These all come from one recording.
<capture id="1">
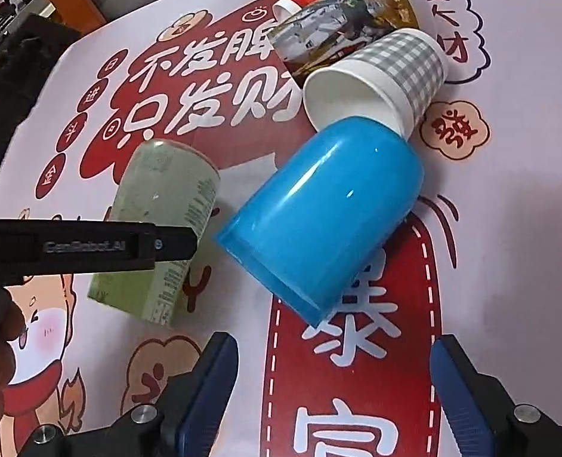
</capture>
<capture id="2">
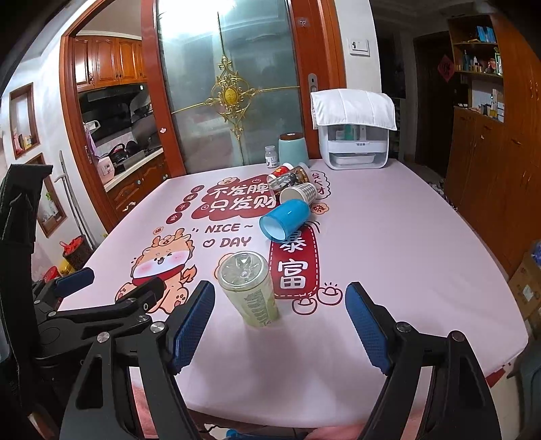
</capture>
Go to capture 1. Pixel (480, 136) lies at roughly 9 inches from the camera.
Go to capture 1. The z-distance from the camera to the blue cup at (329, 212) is 6 inches.
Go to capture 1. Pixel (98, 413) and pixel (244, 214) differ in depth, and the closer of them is pixel (244, 214).
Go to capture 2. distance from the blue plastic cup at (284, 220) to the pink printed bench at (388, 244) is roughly 9 inches
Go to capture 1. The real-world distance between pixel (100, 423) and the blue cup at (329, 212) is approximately 9 inches.
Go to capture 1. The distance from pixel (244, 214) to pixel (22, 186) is 17 inches.
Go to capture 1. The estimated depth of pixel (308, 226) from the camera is 6 inches.
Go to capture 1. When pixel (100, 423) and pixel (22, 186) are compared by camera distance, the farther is pixel (22, 186).
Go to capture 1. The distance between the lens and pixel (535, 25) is 10 inches.
